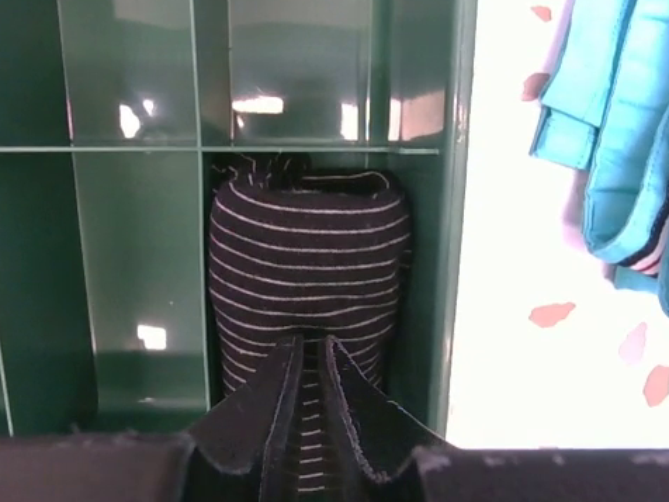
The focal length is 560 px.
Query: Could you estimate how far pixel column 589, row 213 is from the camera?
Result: Roughly 0.208 m.
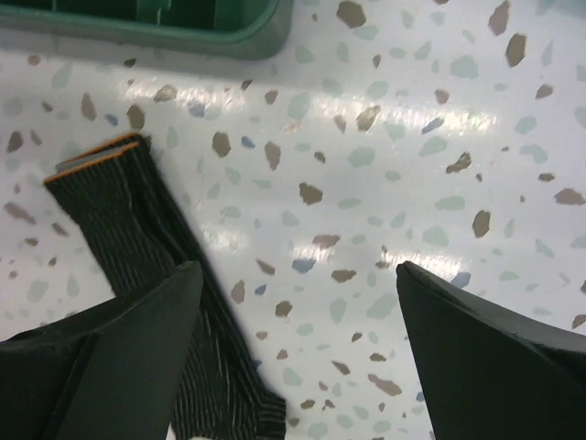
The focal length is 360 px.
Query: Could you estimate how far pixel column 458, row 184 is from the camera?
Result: Roughly 0.260 m.
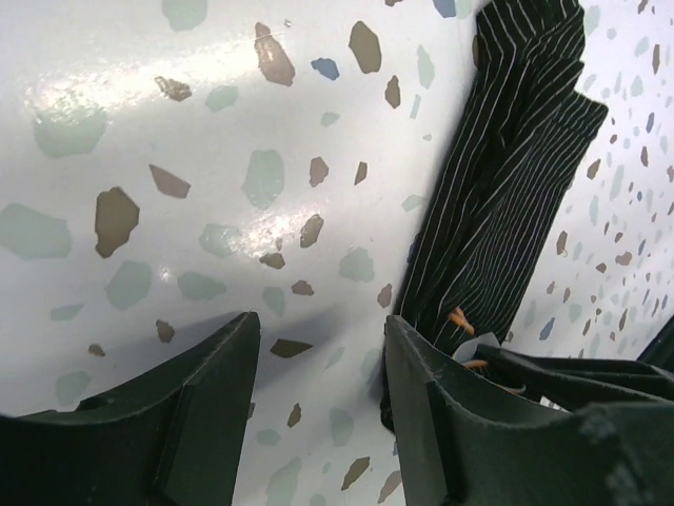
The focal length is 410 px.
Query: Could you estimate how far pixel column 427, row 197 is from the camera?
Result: Roughly 0.192 m.
